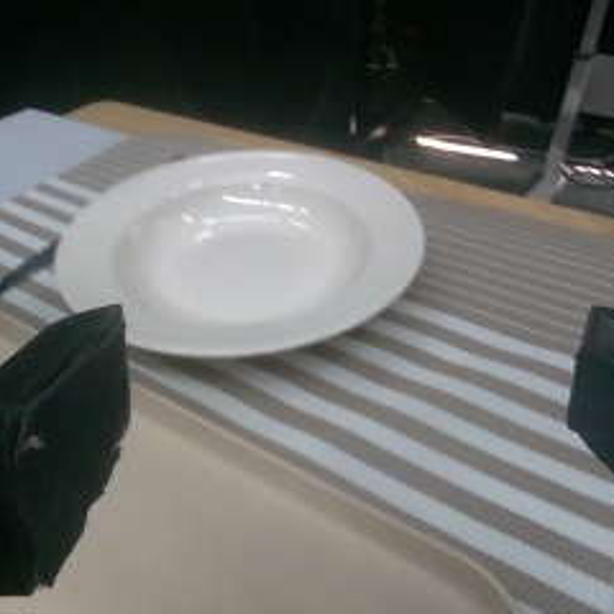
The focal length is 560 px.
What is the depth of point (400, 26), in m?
1.79
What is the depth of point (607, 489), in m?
0.23
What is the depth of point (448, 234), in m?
0.38
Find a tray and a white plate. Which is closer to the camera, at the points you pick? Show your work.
Tray: pixel (221, 533), depth: about 22.1 cm
White plate: pixel (251, 249), depth: about 36.4 cm
Comparison: 22.1 < 36.4
Answer: tray
